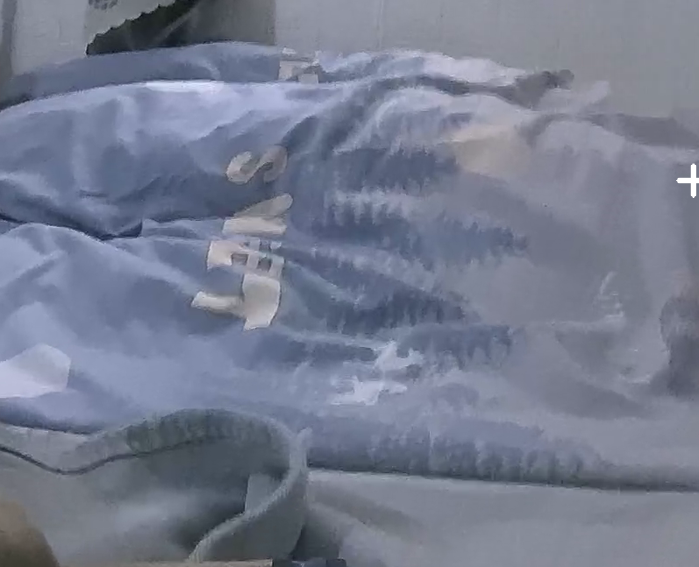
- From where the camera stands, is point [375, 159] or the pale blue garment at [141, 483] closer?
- The pale blue garment at [141, 483].
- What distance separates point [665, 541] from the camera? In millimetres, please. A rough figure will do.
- 277 mm.
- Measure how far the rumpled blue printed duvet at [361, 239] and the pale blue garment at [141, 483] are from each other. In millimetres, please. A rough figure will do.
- 375 mm.
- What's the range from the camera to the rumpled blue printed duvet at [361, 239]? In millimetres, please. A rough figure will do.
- 575 mm.
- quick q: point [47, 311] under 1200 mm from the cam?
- Yes.
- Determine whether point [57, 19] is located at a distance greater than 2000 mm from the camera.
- No.
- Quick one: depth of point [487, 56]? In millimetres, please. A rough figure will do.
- 1040 mm.
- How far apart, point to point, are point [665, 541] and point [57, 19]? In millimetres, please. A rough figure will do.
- 1249 mm.
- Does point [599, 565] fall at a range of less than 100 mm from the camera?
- No.
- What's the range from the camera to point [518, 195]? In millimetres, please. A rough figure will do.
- 587 mm.
